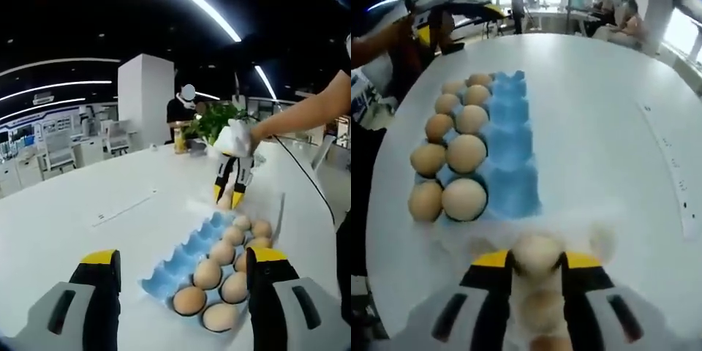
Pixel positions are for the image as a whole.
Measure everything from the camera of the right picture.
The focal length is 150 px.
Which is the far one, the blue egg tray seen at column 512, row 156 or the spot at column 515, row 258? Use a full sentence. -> In terms of distance to the camera, between the blue egg tray seen at column 512, row 156 and the spot at column 515, row 258 the larger belongs to the blue egg tray seen at column 512, row 156.
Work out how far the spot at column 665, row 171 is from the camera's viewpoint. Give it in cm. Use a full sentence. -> The spot at column 665, row 171 appears at a camera distance of 16.4 centimetres.
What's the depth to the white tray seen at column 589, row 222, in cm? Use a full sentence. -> The depth of the white tray seen at column 589, row 222 is 12.4 centimetres.
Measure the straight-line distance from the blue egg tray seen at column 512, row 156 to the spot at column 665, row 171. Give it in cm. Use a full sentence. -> The direct distance between the blue egg tray seen at column 512, row 156 and the spot at column 665, row 171 works out to 22.7 centimetres.
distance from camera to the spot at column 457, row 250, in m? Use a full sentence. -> The camera sees the spot at column 457, row 250 at a depth of 0.119 metres.
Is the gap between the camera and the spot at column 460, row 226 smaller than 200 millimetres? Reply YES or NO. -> YES.
